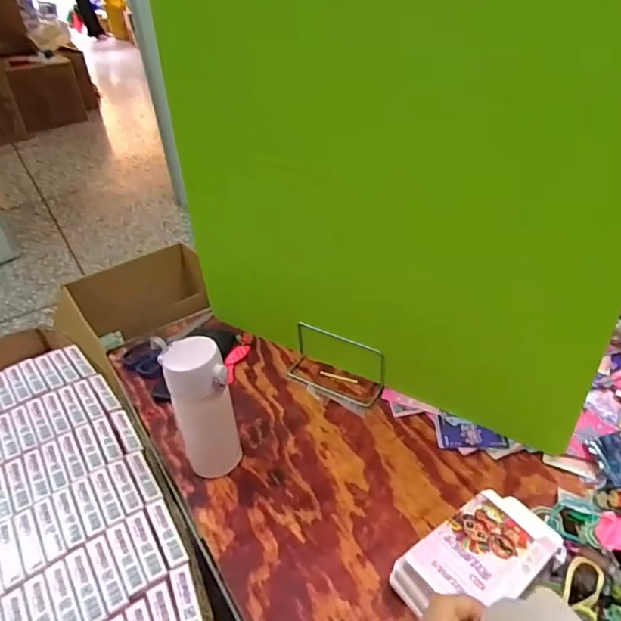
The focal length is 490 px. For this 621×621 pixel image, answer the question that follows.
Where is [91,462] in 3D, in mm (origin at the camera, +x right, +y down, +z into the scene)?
(-290, 202, 666)

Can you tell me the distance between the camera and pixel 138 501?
2.021ft

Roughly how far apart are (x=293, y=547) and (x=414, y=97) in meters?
0.83

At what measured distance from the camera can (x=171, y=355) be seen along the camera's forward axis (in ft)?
1.83

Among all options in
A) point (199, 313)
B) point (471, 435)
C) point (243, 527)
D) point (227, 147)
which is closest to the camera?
point (243, 527)

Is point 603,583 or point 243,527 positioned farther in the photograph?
point 243,527

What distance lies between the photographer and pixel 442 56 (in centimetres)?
96.1

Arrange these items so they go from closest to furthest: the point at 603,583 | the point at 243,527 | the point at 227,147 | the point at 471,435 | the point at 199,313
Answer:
the point at 603,583
the point at 243,527
the point at 471,435
the point at 227,147
the point at 199,313

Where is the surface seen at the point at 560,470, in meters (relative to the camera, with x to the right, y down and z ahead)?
(0.319, 0.205, 0.620)

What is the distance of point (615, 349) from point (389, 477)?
0.41m

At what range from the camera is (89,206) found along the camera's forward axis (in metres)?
2.60

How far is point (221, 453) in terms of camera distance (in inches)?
24.56

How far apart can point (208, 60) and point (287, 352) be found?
18.61 inches

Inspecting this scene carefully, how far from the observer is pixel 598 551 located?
477mm

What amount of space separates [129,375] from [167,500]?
25.3cm

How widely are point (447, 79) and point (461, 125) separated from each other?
95 mm

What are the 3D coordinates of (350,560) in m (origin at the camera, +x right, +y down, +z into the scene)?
(0.045, 0.278, 0.549)

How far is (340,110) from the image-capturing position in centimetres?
91.9

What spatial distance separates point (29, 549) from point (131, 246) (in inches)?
72.27

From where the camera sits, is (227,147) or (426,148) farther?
(426,148)

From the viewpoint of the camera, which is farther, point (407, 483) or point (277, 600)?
point (407, 483)

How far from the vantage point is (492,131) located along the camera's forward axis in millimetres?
976

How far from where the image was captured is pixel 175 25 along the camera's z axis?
2.262ft
